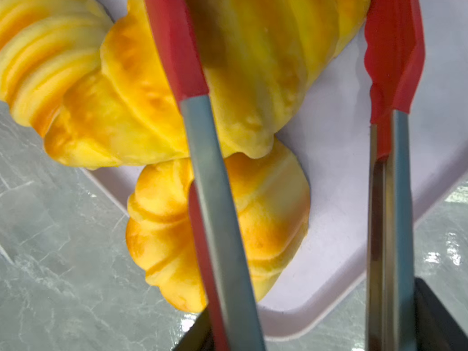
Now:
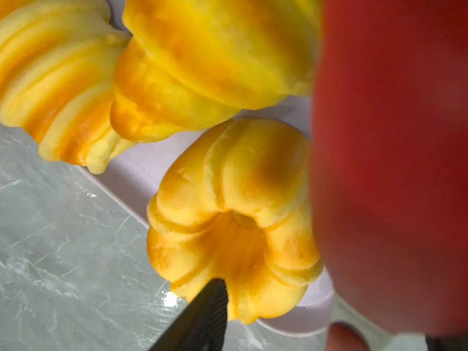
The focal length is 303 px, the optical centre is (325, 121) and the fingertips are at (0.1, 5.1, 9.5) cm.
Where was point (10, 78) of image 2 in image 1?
[22, 80]
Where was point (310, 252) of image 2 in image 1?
[269, 243]
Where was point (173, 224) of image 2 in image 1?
[147, 212]
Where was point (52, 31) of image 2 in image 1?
[59, 41]
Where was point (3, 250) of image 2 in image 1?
[13, 247]
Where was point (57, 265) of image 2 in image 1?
[58, 264]
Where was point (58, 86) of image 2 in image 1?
[59, 86]
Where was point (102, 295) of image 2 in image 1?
[96, 295]
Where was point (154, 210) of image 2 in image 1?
[132, 200]
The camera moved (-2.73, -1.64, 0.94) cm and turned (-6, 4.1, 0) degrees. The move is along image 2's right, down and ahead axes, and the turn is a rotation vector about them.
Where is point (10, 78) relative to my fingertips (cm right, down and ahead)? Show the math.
Match in image 1: (22, 80)
Lens distortion: small
Without the rotation = (22, 80) rotated by (6, -4.1, 0) degrees = (-32, 42)
Parallax in x = -32 - 10 = -42 px
Pixels from centre = -32 - 325 = -357 px
Depth = (focal length × move right - pixels from centre × move ahead) / parallax = (303 × (-2.73) - (-357) × 0.94) / (-42) = (-827.19 - (-335.58)) / (-42) = -491.61 / (-42) = 11.7 cm
Right of the camera ≈ -12.2 cm
Down from the camera ≈ -1.5 cm
Offset = (right, down, depth) - fingertips = (-12.2, -1.5, 11.7) - (0.1, 5.1, 9.5) = (-12.3, -6.6, 2.2) cm
Between the fingers? no
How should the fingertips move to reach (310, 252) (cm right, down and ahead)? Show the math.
Match in image 1: (269, 243)
Lens distortion: small
Without the rotation = (269, 243) rotated by (6, -4.1, 0) degrees = (249, 209)
Parallax in x = 249 - 310 = -61 px
Pixels from centre = 249 - 325 = -76 px
Depth = (focal length × move right - pixels from centre × move ahead) / parallax = (303 × (-2.73) - (-76) × 0.94) / (-61) = (-827.19 - (-71.44)) / (-61) = -755.75 / (-61) = 12.4 cm
Right of the camera ≈ -0.6 cm
Down from the camera ≈ 5.0 cm
Offset = (right, down, depth) - fingertips = (-0.6, 5.0, 12.4) - (0.1, 5.1, 9.5) = (-0.7, -0.1, 2.9) cm
Between the fingers? no
